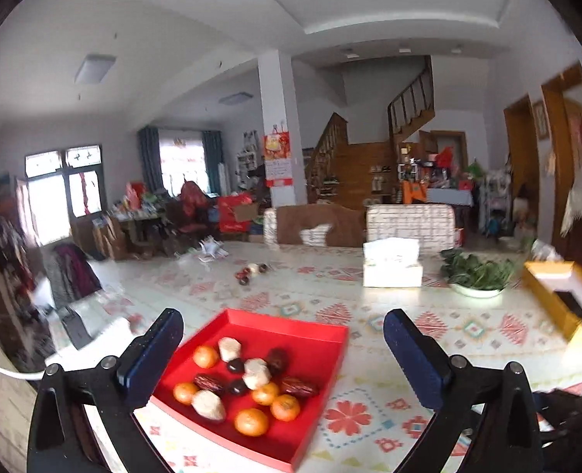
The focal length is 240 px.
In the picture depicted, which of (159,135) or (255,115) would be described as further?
(255,115)

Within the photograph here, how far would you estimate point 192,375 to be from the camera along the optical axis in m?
0.29

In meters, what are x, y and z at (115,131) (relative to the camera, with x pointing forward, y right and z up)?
(3.952, -3.995, 2.427)

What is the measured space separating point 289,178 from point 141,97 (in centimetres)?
372.5

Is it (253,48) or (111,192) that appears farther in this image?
(111,192)

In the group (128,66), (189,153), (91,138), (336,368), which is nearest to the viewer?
(336,368)

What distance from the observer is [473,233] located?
303.8 centimetres

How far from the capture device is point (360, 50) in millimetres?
2627

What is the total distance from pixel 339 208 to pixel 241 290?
0.65 metres

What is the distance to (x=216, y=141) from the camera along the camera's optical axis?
6.78m

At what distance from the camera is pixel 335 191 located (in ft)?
13.04

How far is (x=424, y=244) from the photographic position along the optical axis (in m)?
0.93

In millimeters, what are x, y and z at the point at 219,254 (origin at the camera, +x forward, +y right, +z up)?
(911, -282, -72)

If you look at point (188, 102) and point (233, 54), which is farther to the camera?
point (188, 102)

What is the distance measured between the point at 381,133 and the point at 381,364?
207.85 inches

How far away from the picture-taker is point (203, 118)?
19.477ft

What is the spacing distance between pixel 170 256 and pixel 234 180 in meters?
4.20

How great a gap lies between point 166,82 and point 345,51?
3.15 meters

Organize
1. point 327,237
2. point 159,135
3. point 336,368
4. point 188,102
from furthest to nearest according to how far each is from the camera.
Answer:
point 159,135
point 188,102
point 327,237
point 336,368

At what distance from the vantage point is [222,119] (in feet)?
20.92

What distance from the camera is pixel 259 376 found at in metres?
0.24

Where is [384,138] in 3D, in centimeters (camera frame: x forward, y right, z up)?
(456.6, 203.9, 212.2)

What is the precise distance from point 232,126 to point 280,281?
723.0cm
